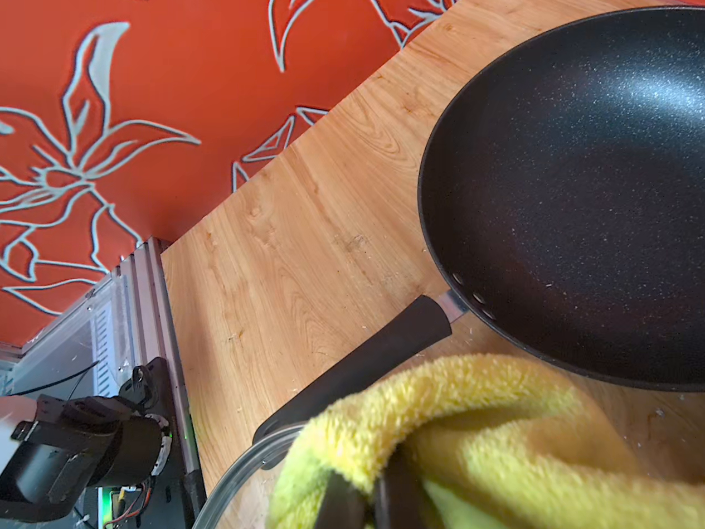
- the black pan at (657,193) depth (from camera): 31.8 cm.
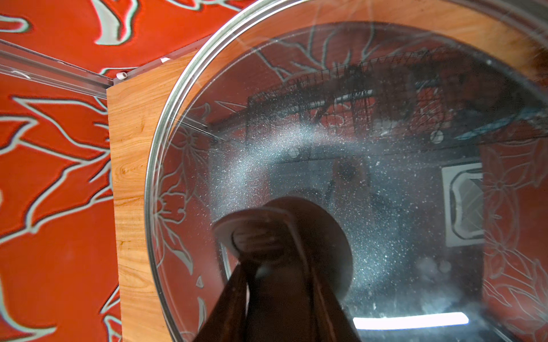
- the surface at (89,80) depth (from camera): 36.5 cm.
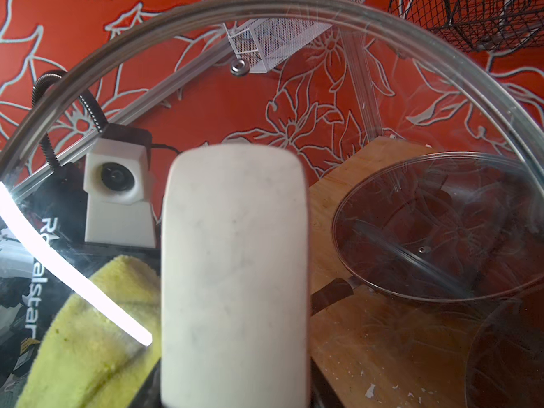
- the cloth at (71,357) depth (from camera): 10.5 cm.
